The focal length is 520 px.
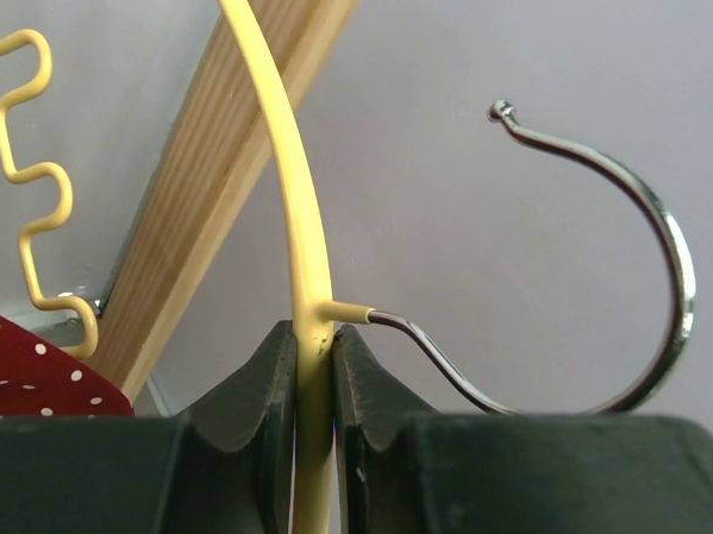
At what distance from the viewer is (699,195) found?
24.0cm

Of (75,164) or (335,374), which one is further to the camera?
(75,164)

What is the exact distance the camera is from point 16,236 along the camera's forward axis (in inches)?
18.41

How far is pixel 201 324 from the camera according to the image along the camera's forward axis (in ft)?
1.740

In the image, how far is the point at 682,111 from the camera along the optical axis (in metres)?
0.242

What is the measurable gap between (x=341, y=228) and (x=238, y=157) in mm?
182

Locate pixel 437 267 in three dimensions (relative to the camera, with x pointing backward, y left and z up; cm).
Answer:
(-33.5, -5.1, 0.0)

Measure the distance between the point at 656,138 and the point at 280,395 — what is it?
0.236 m

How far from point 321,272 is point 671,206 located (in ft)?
0.649

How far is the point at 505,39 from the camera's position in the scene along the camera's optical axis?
0.948 ft

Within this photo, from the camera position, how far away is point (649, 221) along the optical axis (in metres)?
0.254

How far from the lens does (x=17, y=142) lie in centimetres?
39.0

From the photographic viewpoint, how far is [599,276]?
273mm

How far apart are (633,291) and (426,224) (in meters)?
0.124

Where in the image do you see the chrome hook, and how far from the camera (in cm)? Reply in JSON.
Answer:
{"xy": [652, 205], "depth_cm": 25.2}

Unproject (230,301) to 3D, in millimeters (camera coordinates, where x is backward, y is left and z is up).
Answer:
(-488, 121, -33)

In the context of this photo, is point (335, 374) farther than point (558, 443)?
Yes

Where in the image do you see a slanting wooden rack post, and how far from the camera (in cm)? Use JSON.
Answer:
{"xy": [206, 181], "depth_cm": 22.1}

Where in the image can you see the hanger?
[298, 217]

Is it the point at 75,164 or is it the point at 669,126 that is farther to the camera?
the point at 75,164
